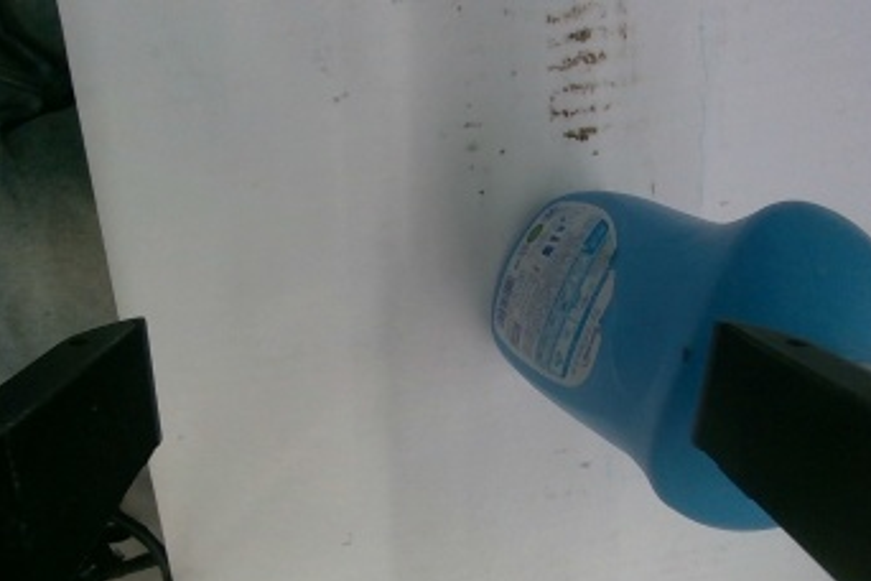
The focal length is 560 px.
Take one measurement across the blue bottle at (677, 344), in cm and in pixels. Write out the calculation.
True size ≈ 8.1 cm
Opposite edges: (600, 432), (802, 203)
Size in the image = √((802 - 600)² + (432 - 203)²) = 305 px
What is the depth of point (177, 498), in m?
0.298
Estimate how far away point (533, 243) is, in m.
0.252
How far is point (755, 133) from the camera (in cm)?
27.8
